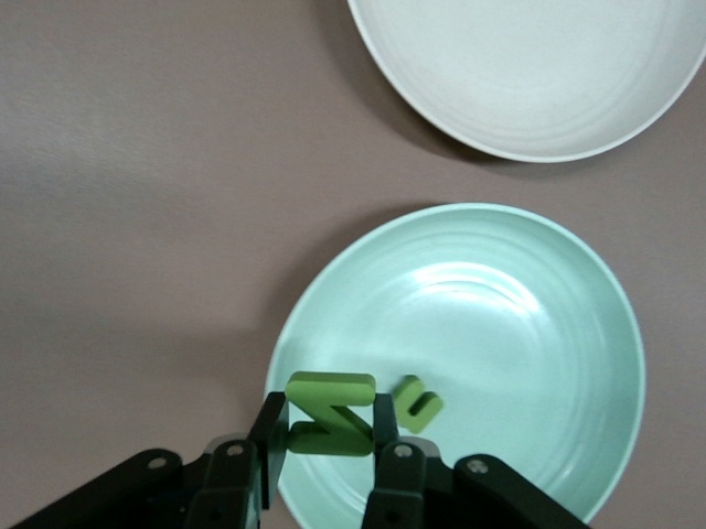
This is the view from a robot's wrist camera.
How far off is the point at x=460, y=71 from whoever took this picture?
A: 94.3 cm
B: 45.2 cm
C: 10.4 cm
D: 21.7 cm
D
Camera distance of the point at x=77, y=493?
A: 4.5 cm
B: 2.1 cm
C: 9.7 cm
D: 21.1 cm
C
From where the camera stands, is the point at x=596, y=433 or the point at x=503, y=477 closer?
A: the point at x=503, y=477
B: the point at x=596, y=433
A
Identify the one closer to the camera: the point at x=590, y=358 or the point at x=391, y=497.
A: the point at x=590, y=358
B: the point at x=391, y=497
B
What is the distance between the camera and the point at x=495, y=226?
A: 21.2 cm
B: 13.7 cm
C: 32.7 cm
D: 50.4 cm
A
